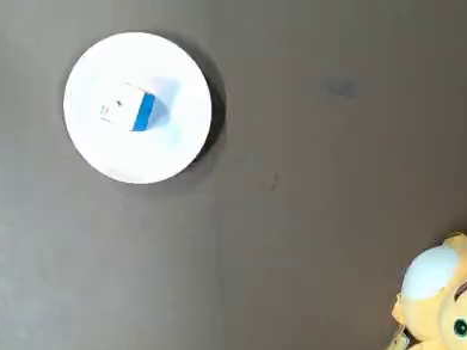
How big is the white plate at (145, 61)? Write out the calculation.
Physical size ≈ 18.5 cm
Opposite edges: (137, 32), (137, 183)
Size in pixels = 183 - 32 = 151 px
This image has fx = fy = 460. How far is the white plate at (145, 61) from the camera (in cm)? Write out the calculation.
Depth = focal length · physical size / size in pixels = 460 · 18.5 / 151 = 56.4 cm
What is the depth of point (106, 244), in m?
0.61
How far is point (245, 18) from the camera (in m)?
0.58
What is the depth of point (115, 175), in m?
0.59
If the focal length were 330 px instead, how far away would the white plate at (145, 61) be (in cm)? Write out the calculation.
Depth = focal length · physical size / size in pixels = 330 · 18.5 / 151 = 40.4 cm
